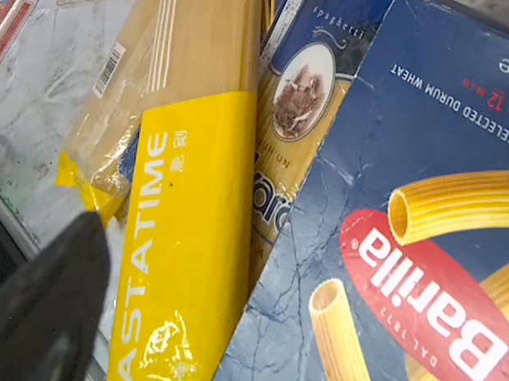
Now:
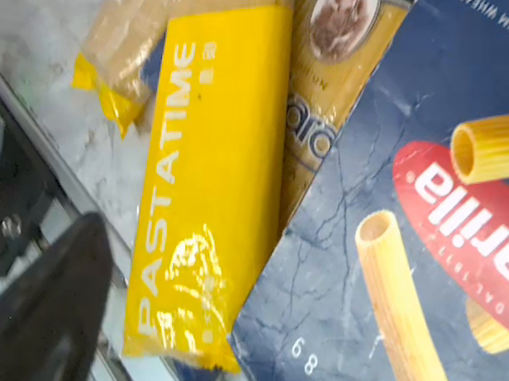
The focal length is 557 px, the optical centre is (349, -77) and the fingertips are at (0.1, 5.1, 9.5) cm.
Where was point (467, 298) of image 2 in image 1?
[405, 355]
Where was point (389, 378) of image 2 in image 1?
out of view
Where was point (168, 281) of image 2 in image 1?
[142, 371]
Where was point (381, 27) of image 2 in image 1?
[332, 104]
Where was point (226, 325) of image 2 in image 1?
out of view
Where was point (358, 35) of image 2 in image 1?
[316, 113]
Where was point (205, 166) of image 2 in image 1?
[176, 252]
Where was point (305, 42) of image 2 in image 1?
[269, 123]
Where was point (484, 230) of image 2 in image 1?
[418, 288]
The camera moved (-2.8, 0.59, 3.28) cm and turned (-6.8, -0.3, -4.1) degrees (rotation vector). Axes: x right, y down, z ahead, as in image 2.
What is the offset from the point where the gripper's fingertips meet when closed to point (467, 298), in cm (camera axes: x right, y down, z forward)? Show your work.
In image 1: (405, 355)
Lens distortion: small
Without the rotation = (405, 355) rotated by (6.8, 0.3, 4.1) degrees = (377, 260)
Parallax in x = 377 - 467 = -90 px
Pixels from centre = 377 - 349 = 28 px
Depth = (focal length * move right - pixels from centre * move ahead) / parallax = (557 * (-2.8) - 28 * 3.28) / (-90) = (-1559.6 - 91.84) / (-90) = -1651.44 / (-90) = 18.3 cm
Right of the camera: about 3.9 cm
Down from the camera: about 11.5 cm
From the fingertips = (right, down, depth) - fingertips = (3.9, 11.5, 18.3) - (0.1, 5.1, 9.5) = (3.8, 6.4, 8.8) cm
Between the fingers? no
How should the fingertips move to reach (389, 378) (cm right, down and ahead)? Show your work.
In image 1: out of view, so can't triangulate
Estimated depth: about 19.3 cm
Right of the camera: about 1.4 cm
Down from the camera: about 14.7 cm
From the fingertips = (right, down, depth) - fingertips = (1.4, 14.7, 19.3) - (0.1, 5.1, 9.5) = (1.3, 9.6, 9.8) cm
Between the fingers? no
